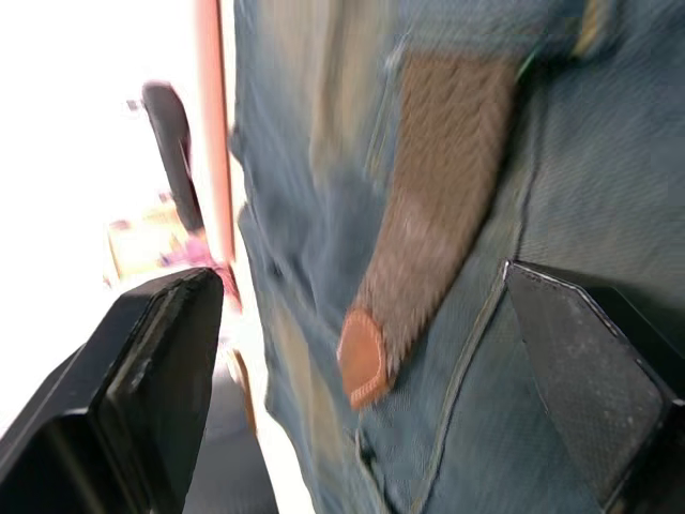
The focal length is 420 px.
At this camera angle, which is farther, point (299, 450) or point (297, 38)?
point (299, 450)

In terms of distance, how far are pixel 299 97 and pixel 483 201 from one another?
147mm

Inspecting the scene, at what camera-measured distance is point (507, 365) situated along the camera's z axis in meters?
0.10

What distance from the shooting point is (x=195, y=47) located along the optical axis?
39.8 centimetres

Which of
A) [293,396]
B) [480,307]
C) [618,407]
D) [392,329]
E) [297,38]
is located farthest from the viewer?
[293,396]

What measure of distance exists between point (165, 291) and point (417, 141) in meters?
0.08

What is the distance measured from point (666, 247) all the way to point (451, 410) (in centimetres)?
7.8

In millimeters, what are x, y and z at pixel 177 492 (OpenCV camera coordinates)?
(-26, 39, 67)

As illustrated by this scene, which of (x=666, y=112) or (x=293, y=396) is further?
(x=293, y=396)

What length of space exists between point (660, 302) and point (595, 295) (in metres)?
0.01

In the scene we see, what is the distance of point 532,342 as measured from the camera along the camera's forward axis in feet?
0.29

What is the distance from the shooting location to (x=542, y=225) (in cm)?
9.3

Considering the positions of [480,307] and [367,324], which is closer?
[480,307]

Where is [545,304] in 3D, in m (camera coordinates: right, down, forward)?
(0.040, 0.010, 0.080)

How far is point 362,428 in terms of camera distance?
200mm

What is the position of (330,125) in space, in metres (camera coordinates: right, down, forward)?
(-0.004, -0.056, 0.185)

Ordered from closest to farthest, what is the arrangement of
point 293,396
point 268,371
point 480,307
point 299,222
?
point 480,307, point 299,222, point 293,396, point 268,371

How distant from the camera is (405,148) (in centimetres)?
12.4

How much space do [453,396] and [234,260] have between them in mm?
541

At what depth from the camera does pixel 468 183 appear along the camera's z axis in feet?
0.34

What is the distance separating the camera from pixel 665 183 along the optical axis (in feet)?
0.24

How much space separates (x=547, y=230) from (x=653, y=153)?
0.083 feet

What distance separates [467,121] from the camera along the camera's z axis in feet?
0.32
